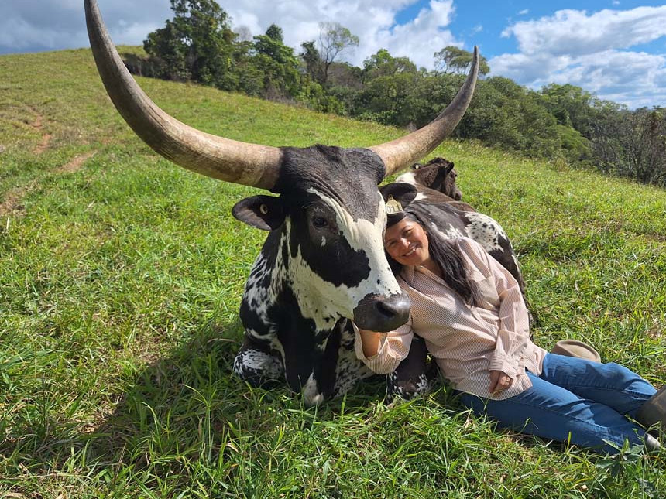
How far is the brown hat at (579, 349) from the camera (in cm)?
284.4
